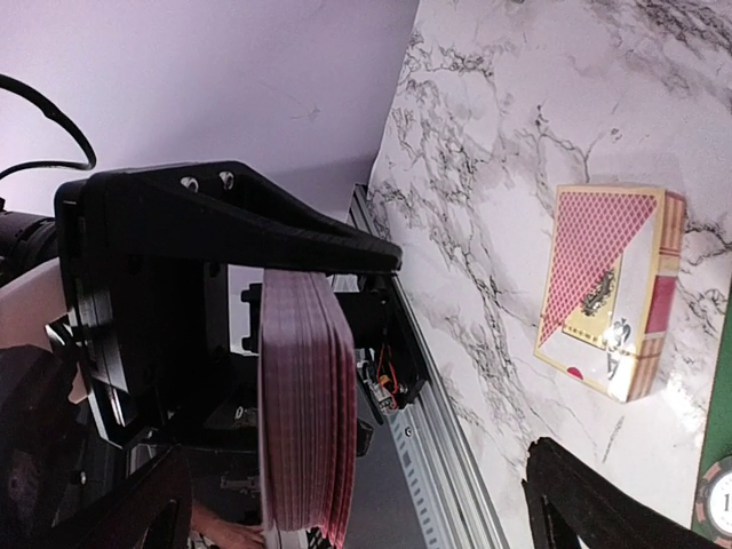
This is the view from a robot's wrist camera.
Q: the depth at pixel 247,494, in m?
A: 2.447
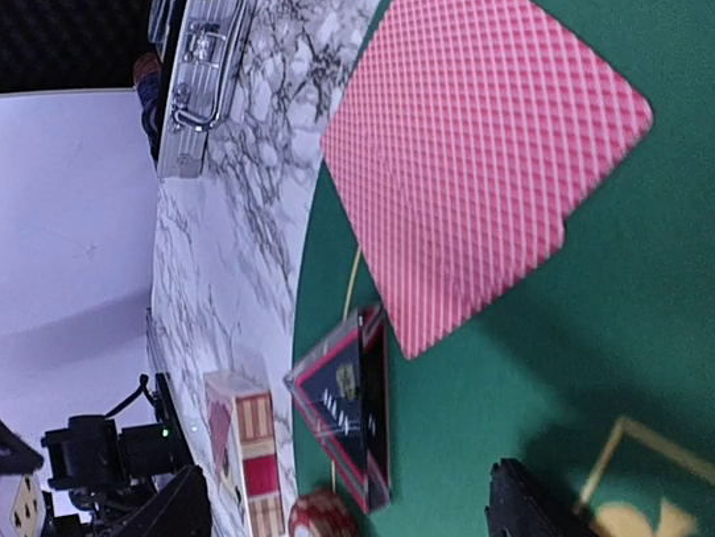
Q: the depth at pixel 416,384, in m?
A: 0.128
